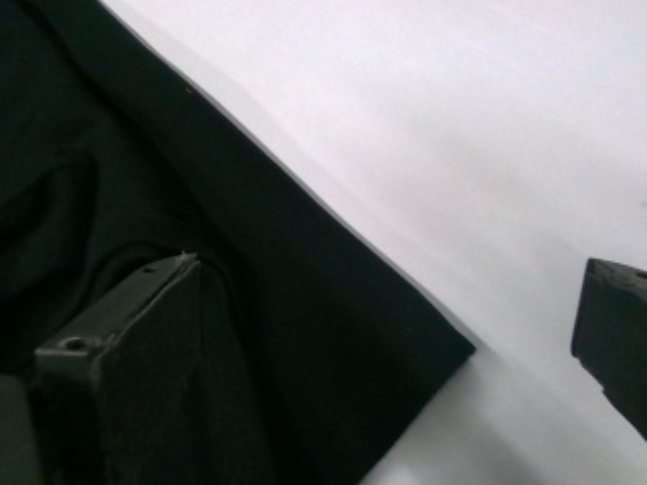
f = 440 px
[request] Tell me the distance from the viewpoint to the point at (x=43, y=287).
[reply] approximately 151mm
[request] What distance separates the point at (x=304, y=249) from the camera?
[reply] approximately 148mm
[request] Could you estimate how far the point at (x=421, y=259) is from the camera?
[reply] approximately 143mm
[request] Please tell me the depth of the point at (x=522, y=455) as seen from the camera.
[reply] approximately 113mm
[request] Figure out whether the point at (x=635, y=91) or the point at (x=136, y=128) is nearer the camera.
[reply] the point at (x=635, y=91)
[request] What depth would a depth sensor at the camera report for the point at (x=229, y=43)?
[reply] approximately 210mm
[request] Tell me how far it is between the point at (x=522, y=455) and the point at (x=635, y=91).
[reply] approximately 129mm
